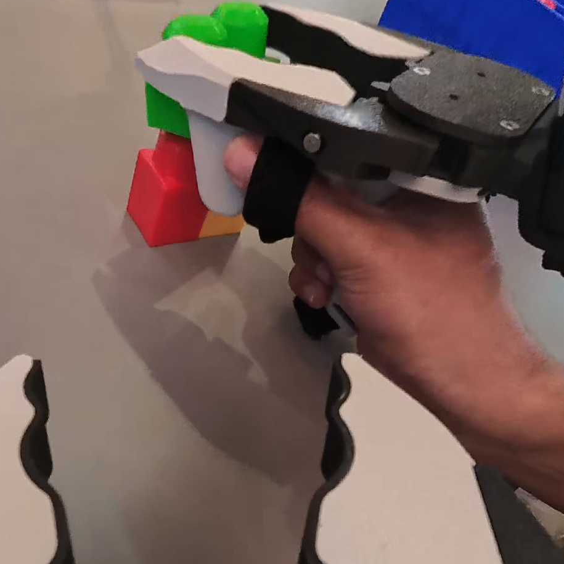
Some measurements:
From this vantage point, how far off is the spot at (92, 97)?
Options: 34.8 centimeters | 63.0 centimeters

34.8 centimeters

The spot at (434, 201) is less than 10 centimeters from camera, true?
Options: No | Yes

No

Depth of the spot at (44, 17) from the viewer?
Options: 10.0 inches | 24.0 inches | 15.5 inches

15.5 inches

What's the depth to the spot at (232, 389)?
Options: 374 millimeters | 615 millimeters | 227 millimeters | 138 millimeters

227 millimeters

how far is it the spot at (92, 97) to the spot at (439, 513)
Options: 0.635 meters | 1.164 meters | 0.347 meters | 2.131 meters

0.347 meters

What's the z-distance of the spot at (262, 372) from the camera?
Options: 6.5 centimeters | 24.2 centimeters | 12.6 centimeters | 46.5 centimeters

24.2 centimeters

